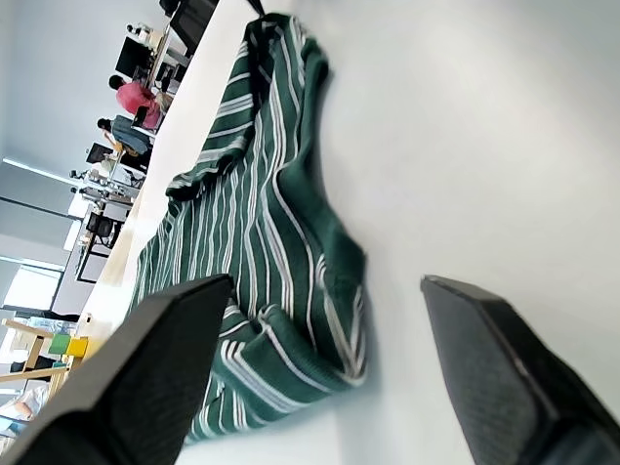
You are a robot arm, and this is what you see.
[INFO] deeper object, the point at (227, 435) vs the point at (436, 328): The point at (227, 435).
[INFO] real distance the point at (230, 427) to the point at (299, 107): 22 cm.
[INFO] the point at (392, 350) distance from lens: 11 cm.
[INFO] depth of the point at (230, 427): 16 cm.
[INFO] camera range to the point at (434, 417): 9 cm.
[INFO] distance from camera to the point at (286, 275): 16 cm.
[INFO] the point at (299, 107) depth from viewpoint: 23 cm.
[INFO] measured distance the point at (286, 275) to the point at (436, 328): 9 cm.
